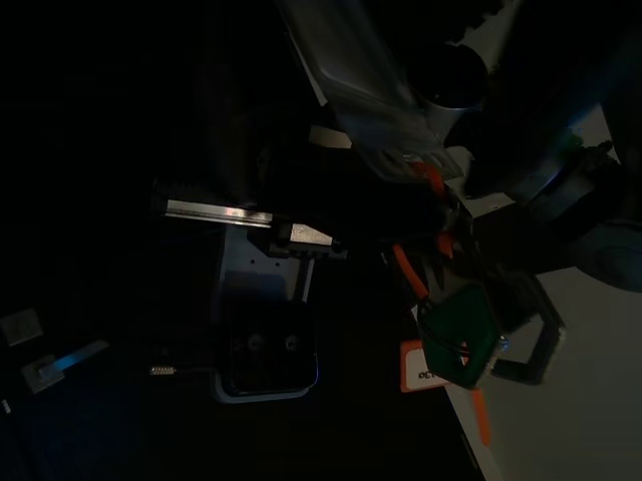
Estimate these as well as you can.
1. What's the distance to the spot at 624,201 from the camera position?
Roughly 30.6 centimetres
2. How far back from the lens is the spot at 527,206?
Roughly 37.3 centimetres
3. Judging from the image, how far is the spot at 566,149 from the spot at 527,206?
Roughly 6.7 centimetres
4. In this image, is the spot at 546,219 over 60 centimetres away from the camera? Yes or no?
No
5. Camera distance of the spot at 550,195?
Roughly 34.7 centimetres
